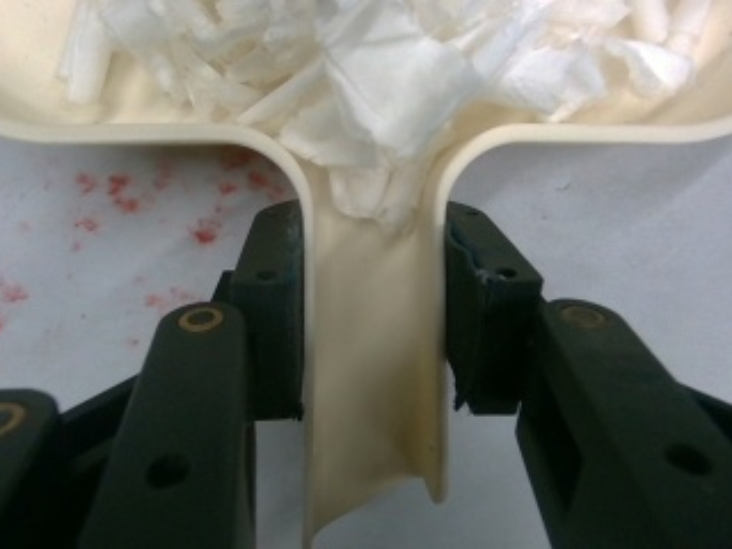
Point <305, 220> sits 8 cm from the camera.
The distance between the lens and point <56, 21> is 9 cm.
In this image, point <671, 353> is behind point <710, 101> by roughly 3 cm.
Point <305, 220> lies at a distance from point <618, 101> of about 6 cm.
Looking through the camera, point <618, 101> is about 10 cm away.
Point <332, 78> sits 8 cm from the camera.
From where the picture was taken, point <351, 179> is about 9 cm away.
